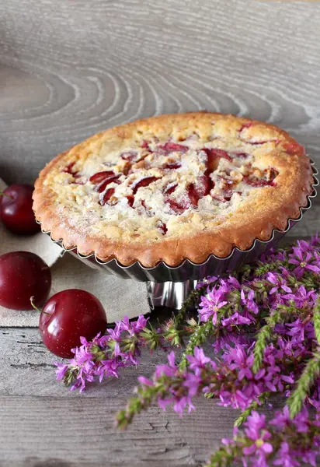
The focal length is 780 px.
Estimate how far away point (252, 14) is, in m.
0.646
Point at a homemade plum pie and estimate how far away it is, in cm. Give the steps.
Position in the image: (173, 189)
Endpoints: (33, 205), (311, 173)
Size in pixels = sqrt((311 - 33)**2 + (205 - 173)**2) = 280 px
Real size ~ 21.0 cm
Depth = focal length * real size / size in pixels = 780 * 21.0 / 280 = 58.5 cm
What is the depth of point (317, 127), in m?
0.684
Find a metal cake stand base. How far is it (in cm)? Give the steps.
Position in the image: (169, 293)
Endpoints: (148, 297), (195, 286)
Size in pixels = sqrt((195 - 148)**2 + (297 - 286)**2) = 48 px
Real size ~ 3.7 cm
Depth = focal length * real size / size in pixels = 780 * 3.7 / 48 = 60.1 cm
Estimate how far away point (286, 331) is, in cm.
51.7
